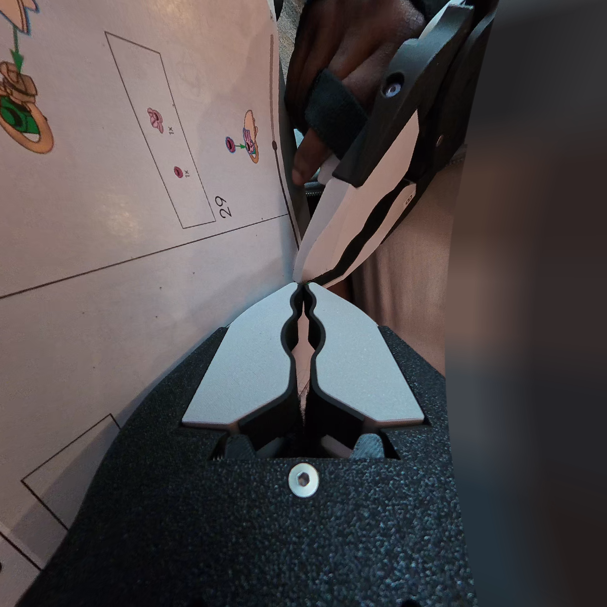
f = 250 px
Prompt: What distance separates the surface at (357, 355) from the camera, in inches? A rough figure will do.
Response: 3 inches, roughly.

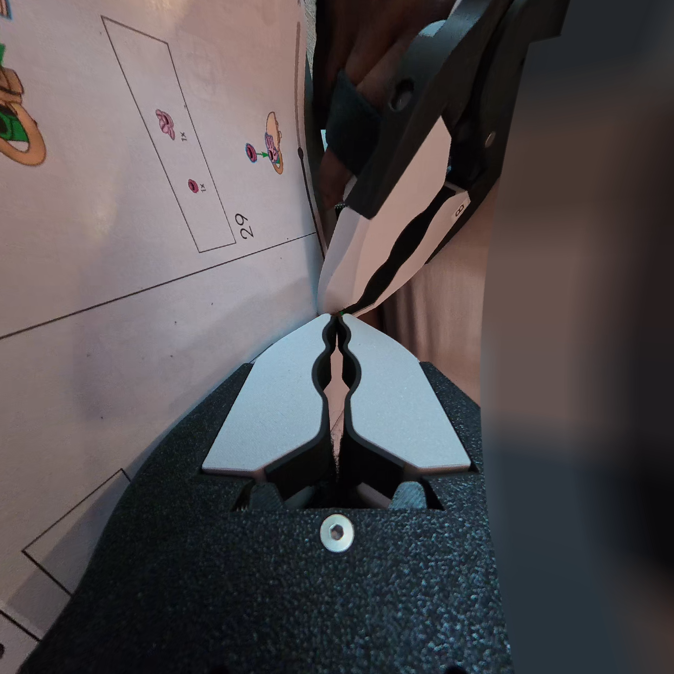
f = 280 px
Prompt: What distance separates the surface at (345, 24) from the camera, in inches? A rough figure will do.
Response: 5 inches, roughly.

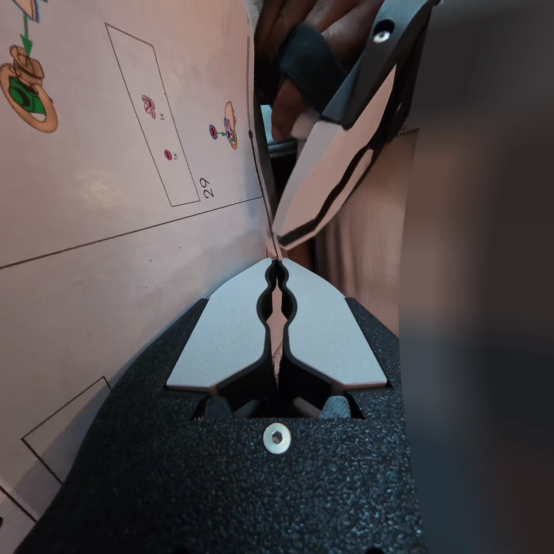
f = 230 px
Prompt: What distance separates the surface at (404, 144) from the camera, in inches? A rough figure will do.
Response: 9 inches, roughly.

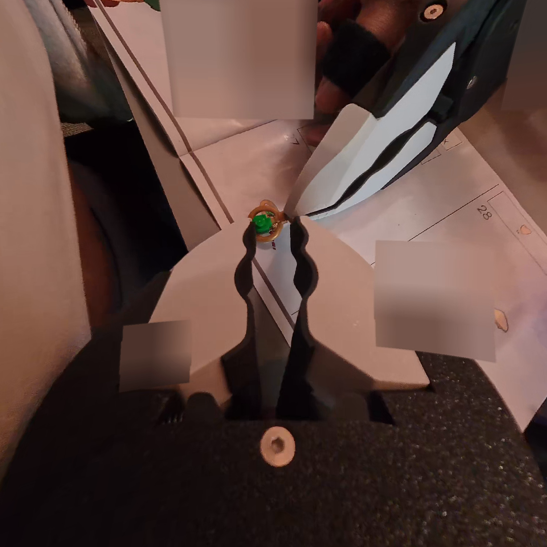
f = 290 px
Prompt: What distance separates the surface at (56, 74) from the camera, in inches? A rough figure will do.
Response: 7 inches, roughly.

